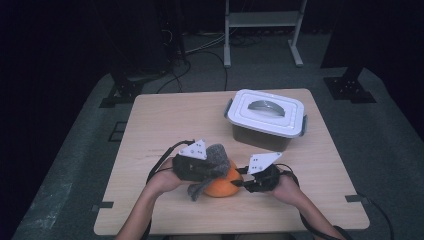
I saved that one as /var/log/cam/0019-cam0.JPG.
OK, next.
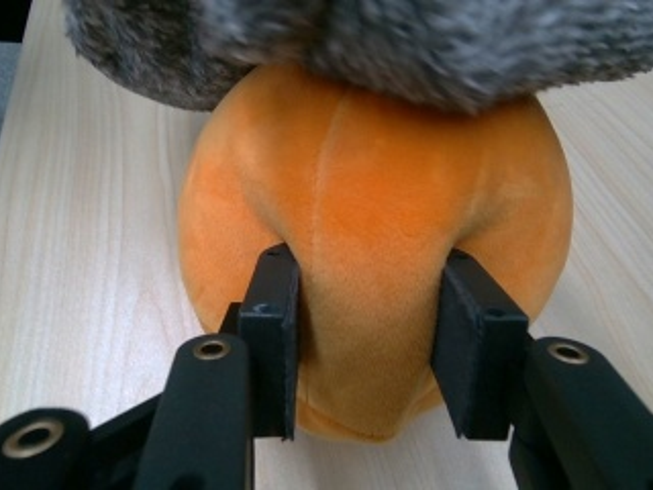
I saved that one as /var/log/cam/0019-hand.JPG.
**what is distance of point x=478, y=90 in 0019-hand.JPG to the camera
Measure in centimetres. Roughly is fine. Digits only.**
7

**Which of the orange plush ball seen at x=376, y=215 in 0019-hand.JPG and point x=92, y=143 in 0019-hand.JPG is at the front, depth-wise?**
orange plush ball seen at x=376, y=215 in 0019-hand.JPG

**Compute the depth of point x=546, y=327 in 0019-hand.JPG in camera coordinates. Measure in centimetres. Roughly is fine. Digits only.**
19

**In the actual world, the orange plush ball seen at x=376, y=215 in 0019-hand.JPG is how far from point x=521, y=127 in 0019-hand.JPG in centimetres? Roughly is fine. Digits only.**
4

